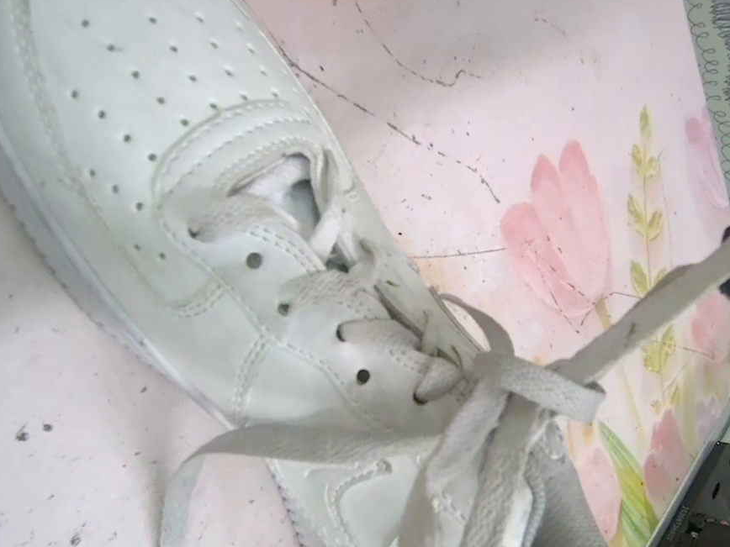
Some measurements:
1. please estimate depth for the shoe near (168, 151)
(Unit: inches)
5.7in.
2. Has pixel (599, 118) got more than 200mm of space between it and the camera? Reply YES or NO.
YES.
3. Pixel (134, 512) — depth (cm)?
19.3cm.
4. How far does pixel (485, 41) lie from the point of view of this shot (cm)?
30.8cm.
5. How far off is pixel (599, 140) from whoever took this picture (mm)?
369mm.
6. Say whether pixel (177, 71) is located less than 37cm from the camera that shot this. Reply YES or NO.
YES.
